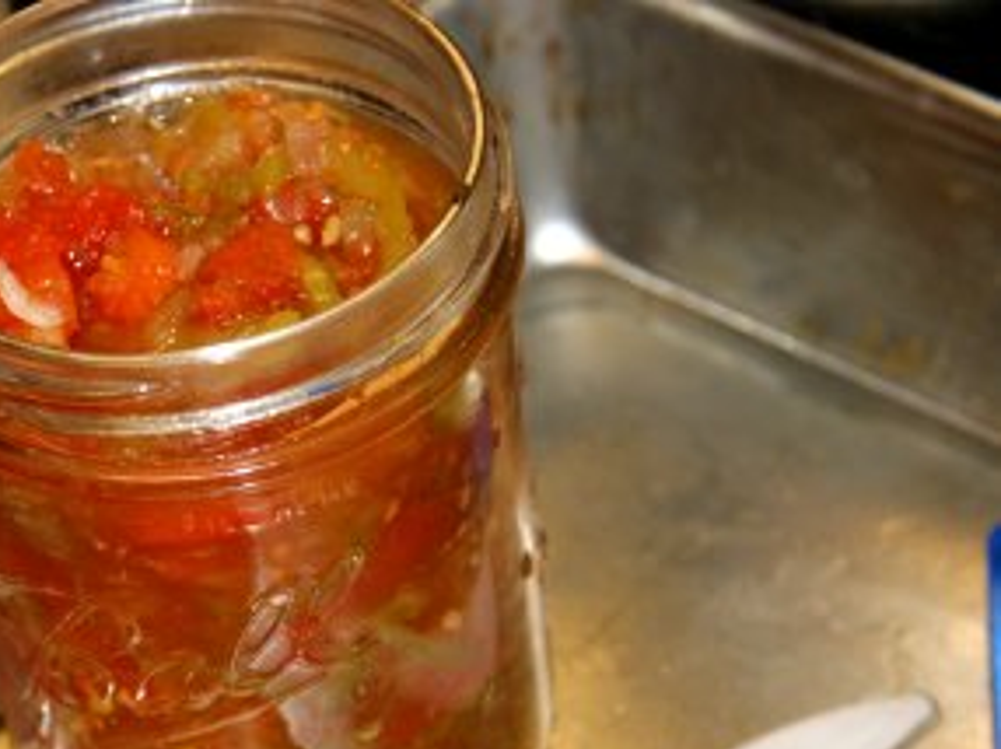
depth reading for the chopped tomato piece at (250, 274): 48.2 cm
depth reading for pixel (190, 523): 48.3 cm
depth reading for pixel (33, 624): 51.1 cm
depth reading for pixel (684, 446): 61.2 cm
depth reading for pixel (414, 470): 49.0 cm
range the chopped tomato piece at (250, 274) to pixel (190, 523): 3.3 cm
